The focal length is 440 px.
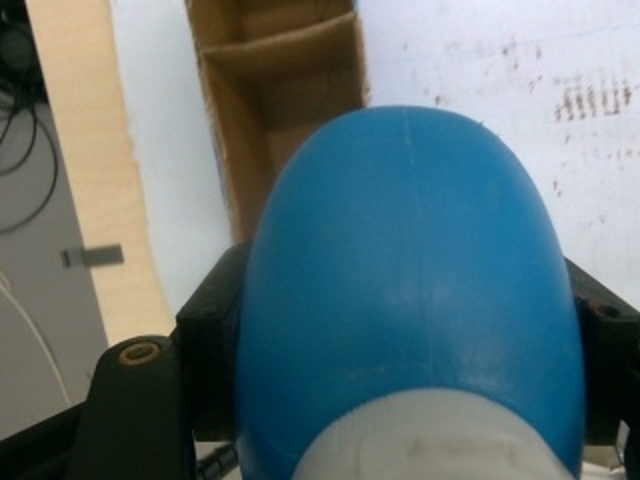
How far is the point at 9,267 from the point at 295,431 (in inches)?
56.85

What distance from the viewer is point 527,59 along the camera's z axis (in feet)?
1.325

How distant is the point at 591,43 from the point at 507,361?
0.455 metres

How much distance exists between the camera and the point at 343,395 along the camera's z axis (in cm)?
6.3

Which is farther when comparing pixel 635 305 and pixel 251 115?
pixel 635 305

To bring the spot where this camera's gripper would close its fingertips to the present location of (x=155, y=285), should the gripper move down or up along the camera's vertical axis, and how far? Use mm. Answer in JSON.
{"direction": "down", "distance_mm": 42}

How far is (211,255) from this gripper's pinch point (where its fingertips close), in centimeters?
38.1

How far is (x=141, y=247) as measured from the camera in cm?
48.7

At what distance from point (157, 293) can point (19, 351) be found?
3.475 feet

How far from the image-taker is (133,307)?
1.644ft

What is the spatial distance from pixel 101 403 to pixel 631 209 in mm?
499

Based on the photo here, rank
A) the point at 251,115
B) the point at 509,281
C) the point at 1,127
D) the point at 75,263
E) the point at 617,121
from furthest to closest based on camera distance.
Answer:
the point at 1,127, the point at 75,263, the point at 617,121, the point at 251,115, the point at 509,281

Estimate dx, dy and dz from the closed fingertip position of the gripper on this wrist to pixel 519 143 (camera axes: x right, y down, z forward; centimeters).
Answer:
(18.1, -10.4, 30.5)

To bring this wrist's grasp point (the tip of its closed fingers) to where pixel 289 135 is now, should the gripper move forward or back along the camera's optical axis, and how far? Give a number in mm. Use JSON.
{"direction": "forward", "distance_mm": 322}

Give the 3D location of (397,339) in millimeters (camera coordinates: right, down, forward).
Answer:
(11, 15, 64)

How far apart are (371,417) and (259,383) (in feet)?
0.067

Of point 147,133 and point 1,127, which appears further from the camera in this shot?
point 1,127

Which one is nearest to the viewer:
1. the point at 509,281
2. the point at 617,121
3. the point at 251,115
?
the point at 509,281

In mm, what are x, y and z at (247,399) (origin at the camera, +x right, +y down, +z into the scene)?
(-12, 26, 72)

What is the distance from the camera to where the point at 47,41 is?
1.515ft

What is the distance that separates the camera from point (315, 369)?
0.215 ft

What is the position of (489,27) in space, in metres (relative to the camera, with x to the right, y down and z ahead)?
(0.161, -0.203, 0.403)

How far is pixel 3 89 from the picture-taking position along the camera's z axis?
3.744ft

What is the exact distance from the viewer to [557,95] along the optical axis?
0.407 metres

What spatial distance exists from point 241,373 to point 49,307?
1.390 meters

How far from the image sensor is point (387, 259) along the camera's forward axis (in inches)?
2.69

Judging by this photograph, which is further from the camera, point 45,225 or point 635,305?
point 45,225
